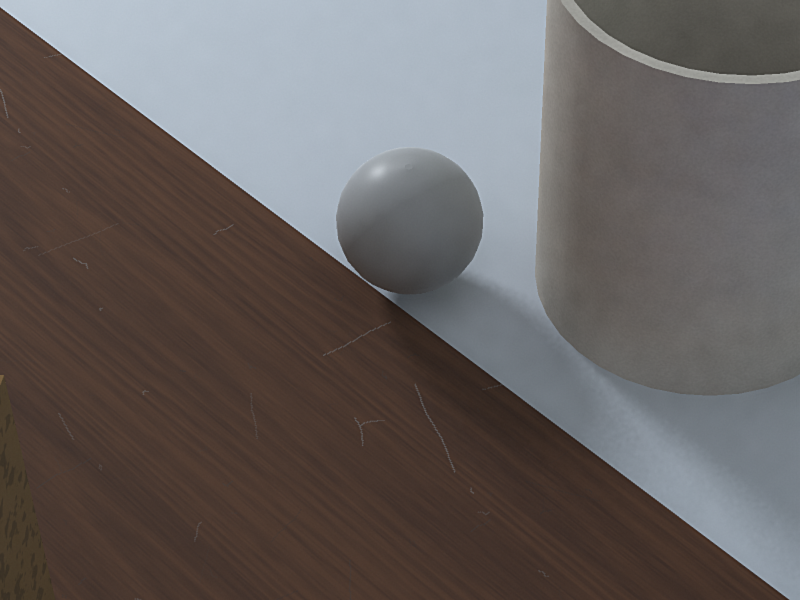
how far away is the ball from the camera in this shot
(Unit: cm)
55.1 centimeters from the camera.
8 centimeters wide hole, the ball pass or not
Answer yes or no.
Yes
